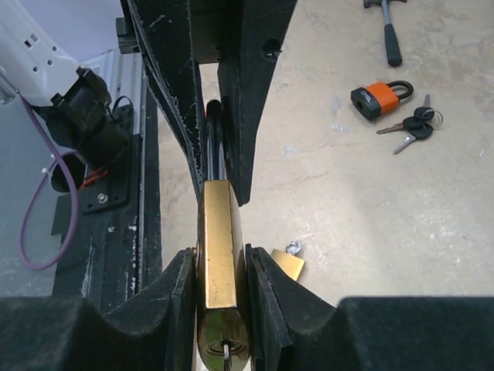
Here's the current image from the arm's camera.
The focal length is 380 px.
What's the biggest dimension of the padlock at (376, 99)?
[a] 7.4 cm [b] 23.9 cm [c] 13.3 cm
[a] 7.4 cm

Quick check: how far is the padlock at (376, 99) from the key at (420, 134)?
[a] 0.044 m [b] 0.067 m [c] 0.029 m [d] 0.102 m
[b] 0.067 m

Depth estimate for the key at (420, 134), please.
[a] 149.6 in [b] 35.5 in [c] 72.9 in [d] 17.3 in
[d] 17.3 in

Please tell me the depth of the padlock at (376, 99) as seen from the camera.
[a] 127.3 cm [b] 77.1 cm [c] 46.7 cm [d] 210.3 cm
[c] 46.7 cm

